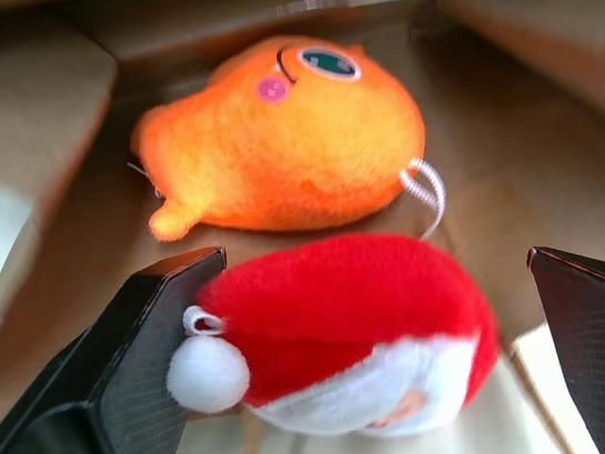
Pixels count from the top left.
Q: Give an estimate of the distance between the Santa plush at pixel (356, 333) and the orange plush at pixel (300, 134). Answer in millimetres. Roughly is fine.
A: 70 millimeters.
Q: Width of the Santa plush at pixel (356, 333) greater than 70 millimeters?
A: No.
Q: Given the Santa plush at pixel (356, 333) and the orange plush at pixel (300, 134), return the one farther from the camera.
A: The orange plush.
